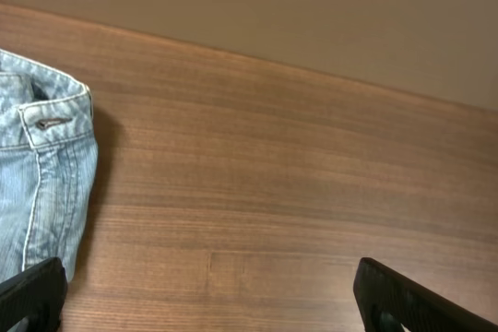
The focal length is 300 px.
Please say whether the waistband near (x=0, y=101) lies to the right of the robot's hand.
no

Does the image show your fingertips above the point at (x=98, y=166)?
No.

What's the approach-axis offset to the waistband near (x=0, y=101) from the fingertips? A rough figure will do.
8 inches.

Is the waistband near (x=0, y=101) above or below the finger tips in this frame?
Above.

